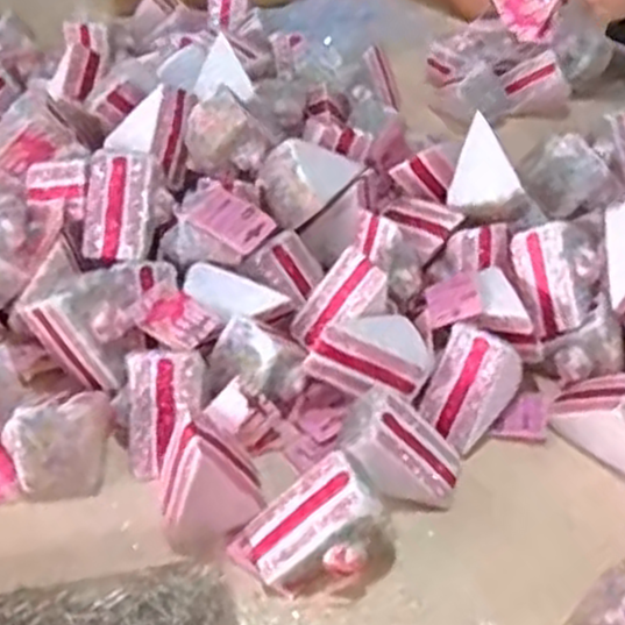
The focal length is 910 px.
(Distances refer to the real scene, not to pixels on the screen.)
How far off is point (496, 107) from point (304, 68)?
9.66 inches

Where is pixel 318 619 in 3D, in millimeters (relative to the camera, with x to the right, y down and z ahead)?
(5, 198, 606)

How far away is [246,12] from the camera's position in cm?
121.2

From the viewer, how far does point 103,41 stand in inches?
42.94

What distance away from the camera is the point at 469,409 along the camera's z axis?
27.76 inches

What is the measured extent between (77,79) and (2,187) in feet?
0.452

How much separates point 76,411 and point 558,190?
46.5cm

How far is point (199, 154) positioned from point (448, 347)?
0.285 meters

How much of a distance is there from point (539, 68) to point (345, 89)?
25.4 centimetres

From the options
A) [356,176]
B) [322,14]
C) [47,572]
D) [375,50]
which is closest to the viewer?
[47,572]

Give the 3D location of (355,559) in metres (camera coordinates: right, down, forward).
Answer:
(0.029, 0.160, 0.605)

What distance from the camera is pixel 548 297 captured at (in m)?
0.748

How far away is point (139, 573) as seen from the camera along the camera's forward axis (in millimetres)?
630

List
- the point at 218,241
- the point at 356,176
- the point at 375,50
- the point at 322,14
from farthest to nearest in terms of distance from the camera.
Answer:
the point at 322,14 > the point at 375,50 > the point at 356,176 > the point at 218,241

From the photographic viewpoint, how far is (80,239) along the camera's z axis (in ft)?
2.550

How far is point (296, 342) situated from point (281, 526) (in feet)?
0.579

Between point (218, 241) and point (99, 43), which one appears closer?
point (218, 241)

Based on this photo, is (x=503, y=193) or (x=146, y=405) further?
(x=503, y=193)

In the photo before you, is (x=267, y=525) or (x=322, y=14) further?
(x=322, y=14)

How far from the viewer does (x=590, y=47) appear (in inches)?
45.06

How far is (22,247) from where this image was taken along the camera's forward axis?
793 millimetres

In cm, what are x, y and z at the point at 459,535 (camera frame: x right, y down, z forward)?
(10.6, 16.0, 66.0)

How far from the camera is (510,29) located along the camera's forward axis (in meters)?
1.123
